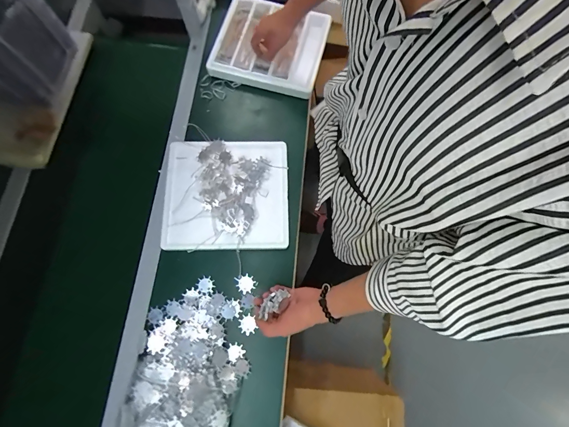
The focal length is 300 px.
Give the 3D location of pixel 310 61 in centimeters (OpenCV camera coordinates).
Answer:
(6.6, -38.9, 77.6)

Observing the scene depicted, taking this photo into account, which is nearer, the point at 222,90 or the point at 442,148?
the point at 442,148

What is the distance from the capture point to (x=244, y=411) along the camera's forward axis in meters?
0.58

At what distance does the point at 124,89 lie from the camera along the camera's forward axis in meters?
0.94

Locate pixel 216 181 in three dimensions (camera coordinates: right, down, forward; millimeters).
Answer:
(-152, -71, 675)

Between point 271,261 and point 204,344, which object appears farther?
point 271,261

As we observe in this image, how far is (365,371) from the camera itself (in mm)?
1264

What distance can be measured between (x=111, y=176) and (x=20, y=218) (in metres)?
0.23

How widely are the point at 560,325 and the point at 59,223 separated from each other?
2.960ft

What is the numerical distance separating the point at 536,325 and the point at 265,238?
1.605 feet

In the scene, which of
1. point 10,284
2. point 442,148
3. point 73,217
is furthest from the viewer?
point 73,217

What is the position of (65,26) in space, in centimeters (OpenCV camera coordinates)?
(-55.4, -47.3, 76.7)

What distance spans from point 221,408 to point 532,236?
54.7 centimetres

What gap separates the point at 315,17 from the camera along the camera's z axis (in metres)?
0.79

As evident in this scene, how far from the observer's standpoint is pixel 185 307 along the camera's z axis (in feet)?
2.04

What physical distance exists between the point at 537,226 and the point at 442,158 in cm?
6.9

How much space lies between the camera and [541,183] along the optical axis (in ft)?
0.49

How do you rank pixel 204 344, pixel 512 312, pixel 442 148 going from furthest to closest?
pixel 204 344 → pixel 512 312 → pixel 442 148

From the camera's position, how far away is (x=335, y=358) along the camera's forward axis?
1298mm

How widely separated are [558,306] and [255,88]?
0.73 m

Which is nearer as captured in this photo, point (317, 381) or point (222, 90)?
point (222, 90)

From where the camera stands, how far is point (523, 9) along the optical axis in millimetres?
122

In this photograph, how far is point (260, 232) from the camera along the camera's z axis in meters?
0.67
